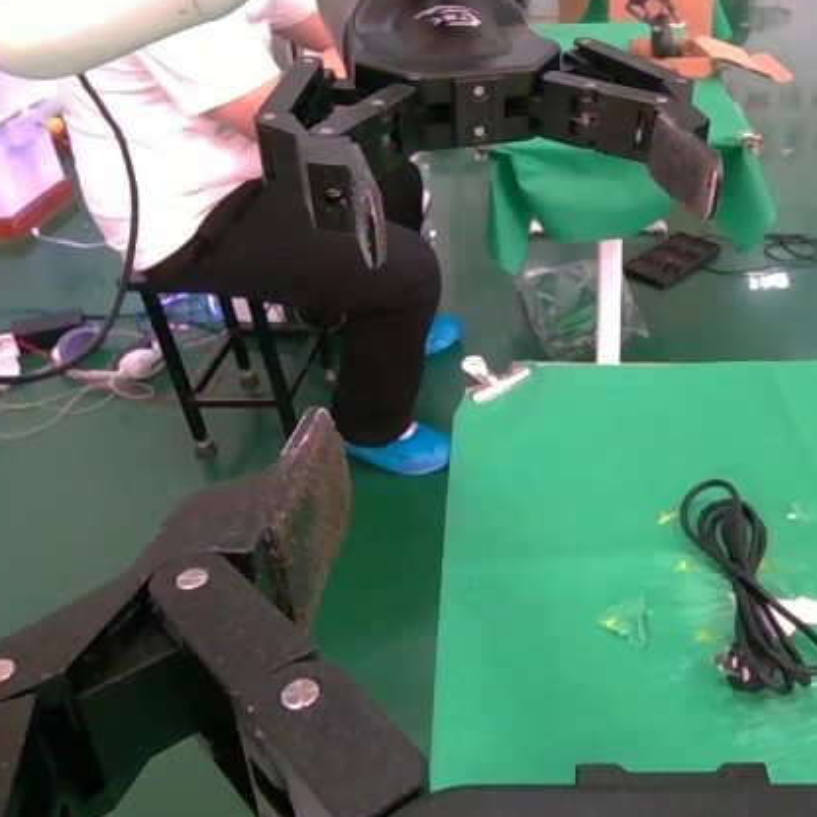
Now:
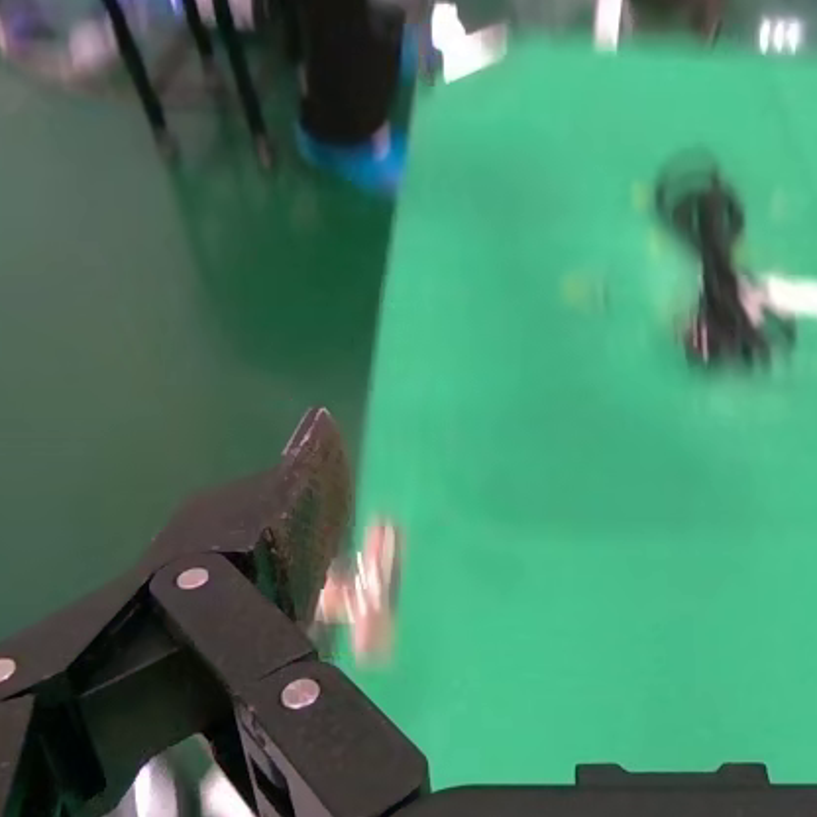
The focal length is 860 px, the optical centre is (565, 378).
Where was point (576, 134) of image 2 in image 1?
[598, 453]
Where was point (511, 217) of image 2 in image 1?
[546, 541]
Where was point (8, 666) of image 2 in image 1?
on the gripper
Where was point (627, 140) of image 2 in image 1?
[645, 455]
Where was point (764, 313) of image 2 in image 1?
[794, 625]
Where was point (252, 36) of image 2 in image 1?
[283, 337]
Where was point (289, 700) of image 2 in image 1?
on the gripper
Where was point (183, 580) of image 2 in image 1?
on the gripper
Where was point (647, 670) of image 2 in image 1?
out of view
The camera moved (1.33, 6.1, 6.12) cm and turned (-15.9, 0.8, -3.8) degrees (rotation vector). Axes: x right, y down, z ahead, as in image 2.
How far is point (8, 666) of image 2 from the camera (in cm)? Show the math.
Same point in image 1: it moves with the camera, so can't triangulate
Depth by eye ≈ 8.9 cm
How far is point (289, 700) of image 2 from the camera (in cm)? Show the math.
Same point in image 1: it moves with the camera, so can't triangulate
Depth by eye ≈ 8.2 cm
